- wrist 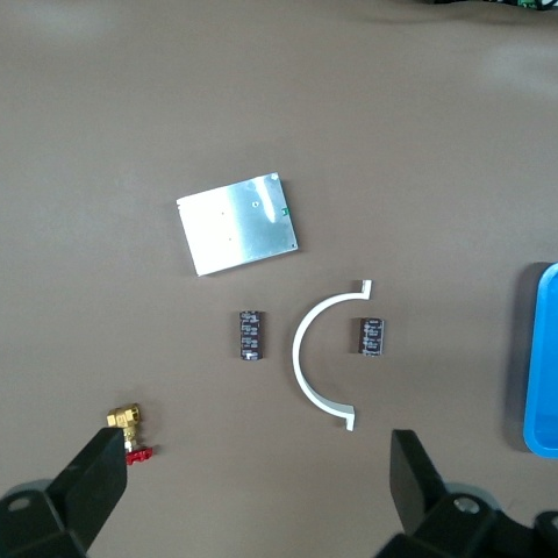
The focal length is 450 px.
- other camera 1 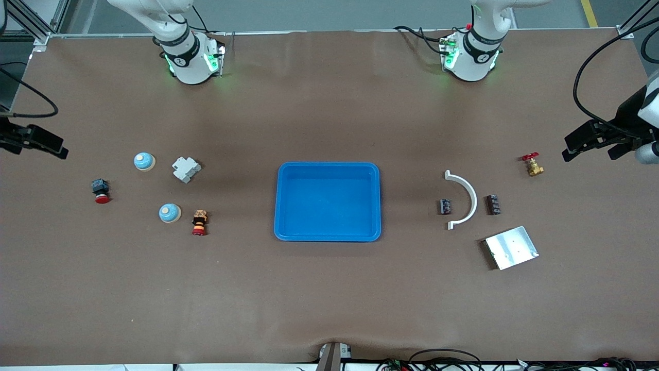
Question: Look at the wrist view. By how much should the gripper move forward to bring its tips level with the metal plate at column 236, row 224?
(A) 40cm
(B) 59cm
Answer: (A) 40cm

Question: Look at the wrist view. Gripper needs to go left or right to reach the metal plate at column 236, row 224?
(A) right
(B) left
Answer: (B) left

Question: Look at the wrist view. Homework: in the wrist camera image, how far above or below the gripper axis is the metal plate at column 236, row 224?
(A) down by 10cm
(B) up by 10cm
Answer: (B) up by 10cm

